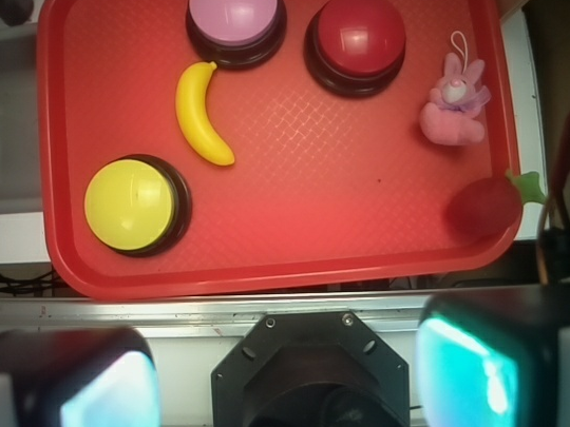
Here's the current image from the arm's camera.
Operator: What's the as-the-crow-flies distance from the pink plush bunny at pixel (452, 105) to the small yellow toy banana at pixel (204, 113)?
Robot: 207 mm.
Operator: How far back from the lens is the pink button at pixel (235, 12)?
Robot: 272 mm.
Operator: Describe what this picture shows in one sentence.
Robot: A red tray seen from above holds three round push buttons, a toy banana, a small pink bunny and a red strawberry-like toy, with parts of a gripper at the bottom of the view.
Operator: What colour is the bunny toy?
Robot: The bunny toy is pink.
Operator: Distance of the spot at (274, 342) from the lens?
Robot: 271 mm.
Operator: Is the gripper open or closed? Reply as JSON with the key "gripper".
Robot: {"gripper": "open"}
Operator: How far back from the lens is the pink plush bunny at pixel (452, 105)?
Robot: 288 mm.
